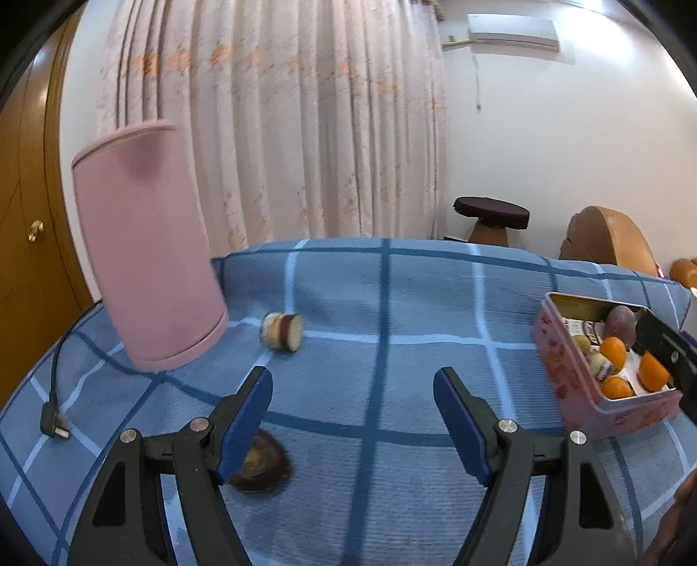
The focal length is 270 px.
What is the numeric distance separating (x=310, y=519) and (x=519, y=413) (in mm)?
164

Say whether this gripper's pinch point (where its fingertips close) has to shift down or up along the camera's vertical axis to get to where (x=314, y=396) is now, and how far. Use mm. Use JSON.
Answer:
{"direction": "down", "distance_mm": 39}

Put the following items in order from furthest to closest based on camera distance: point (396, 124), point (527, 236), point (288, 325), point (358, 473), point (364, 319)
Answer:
point (527, 236)
point (396, 124)
point (364, 319)
point (288, 325)
point (358, 473)

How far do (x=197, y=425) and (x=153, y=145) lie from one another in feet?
0.70

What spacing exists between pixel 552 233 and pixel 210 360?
2.67 meters

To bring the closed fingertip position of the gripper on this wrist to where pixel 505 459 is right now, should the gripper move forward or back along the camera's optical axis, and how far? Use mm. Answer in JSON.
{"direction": "back", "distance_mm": 75}

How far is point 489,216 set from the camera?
167.7cm

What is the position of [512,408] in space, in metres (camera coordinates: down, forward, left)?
(0.084, 0.168, -0.125)

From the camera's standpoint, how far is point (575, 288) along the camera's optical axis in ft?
0.81

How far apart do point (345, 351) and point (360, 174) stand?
4.228ft

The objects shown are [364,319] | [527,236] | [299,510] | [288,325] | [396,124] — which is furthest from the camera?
[527,236]

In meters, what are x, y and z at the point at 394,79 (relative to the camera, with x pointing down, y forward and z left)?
(-1.413, 1.272, -0.278)

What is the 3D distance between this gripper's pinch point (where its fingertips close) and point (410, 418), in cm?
7.7

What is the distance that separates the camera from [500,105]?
5.273 feet

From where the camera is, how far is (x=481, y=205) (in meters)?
1.74

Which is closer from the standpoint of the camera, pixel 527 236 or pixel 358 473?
pixel 358 473

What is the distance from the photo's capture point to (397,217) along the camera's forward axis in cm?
178.8

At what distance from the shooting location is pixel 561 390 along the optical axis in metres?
0.16

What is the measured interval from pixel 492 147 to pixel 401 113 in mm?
1025

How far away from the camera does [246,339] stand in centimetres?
25.5

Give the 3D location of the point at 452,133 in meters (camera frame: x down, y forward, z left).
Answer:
(-1.546, 2.007, -0.943)

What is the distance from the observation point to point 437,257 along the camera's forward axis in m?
0.28

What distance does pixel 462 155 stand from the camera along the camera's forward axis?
2.07 meters

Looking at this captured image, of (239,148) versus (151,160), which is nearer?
(151,160)

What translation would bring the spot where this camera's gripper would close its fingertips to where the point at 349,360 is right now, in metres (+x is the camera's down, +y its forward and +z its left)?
(0.018, 0.100, 0.001)

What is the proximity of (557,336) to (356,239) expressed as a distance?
0.25m

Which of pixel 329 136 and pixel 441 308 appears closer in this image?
pixel 441 308
